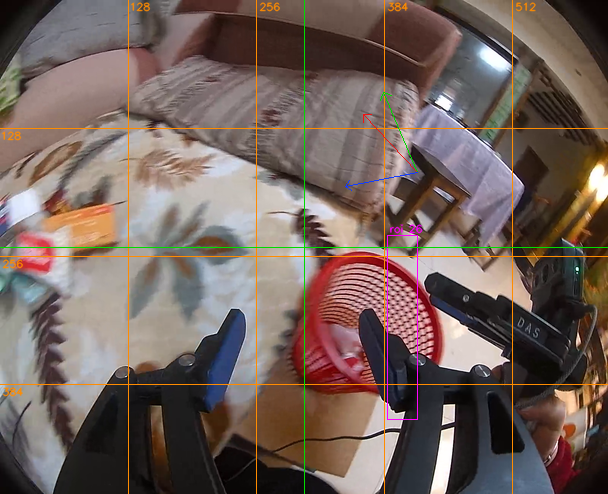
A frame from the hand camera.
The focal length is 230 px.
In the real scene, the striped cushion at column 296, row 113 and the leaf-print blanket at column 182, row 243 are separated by 13 inches, point to point.
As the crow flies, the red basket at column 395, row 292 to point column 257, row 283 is 9 inches.
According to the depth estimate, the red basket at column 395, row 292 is 14 inches from the camera.
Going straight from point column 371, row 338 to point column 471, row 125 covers 138 inches.
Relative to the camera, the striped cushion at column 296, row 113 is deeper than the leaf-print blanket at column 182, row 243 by 6 inches.
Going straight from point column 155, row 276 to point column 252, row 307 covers 4 inches.
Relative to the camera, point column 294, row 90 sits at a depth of 18 inches.
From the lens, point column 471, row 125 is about 85 inches away.
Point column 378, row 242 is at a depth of 45 inches.
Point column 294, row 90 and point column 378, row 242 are 34 inches apart.
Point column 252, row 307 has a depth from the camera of 10 inches.
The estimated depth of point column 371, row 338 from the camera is 4 inches.
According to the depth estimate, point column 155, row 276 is 8 inches from the camera.
